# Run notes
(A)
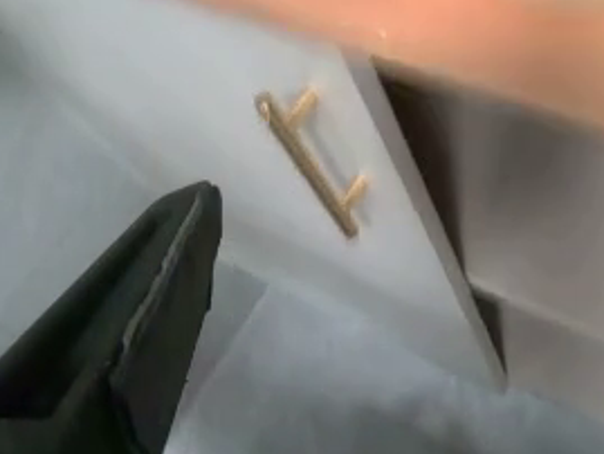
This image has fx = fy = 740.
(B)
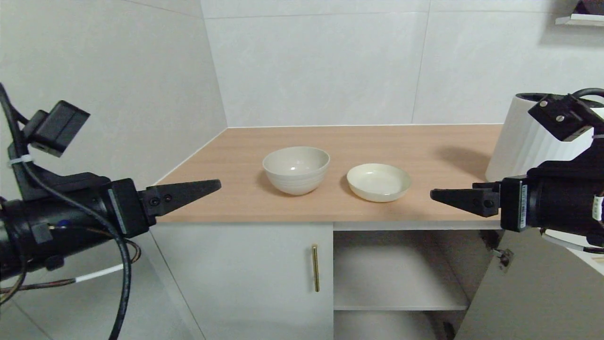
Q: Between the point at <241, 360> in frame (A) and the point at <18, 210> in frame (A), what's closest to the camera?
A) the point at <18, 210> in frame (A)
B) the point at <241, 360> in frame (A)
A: A
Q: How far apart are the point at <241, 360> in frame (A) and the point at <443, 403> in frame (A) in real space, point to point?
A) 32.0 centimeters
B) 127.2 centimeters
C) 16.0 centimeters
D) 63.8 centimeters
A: A
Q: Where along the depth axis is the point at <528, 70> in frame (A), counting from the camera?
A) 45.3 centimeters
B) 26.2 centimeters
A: B
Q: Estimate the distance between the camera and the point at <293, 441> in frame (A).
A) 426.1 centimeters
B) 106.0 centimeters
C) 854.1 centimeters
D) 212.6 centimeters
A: B
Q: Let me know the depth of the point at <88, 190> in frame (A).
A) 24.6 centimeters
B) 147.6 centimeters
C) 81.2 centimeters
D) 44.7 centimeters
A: C
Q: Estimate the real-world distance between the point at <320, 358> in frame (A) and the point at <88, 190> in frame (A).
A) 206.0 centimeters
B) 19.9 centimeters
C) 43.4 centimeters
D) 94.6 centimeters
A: C
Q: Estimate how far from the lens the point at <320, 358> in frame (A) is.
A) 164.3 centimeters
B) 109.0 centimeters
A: B
